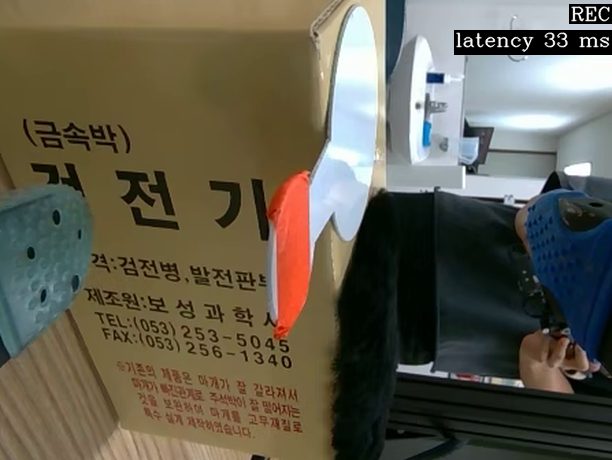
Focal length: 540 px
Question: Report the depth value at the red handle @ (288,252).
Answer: 0.103 m

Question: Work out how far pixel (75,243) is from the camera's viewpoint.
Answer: 0.110 m

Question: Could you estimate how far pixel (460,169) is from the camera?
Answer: 2.269 m

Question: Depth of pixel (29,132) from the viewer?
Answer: 0.156 m

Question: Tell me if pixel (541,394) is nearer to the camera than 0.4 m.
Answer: no

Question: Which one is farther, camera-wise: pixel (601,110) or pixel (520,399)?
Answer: pixel (601,110)

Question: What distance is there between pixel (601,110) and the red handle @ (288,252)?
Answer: 2.996 m

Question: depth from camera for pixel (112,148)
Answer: 0.151 m

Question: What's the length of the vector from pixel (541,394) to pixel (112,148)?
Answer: 0.798 m

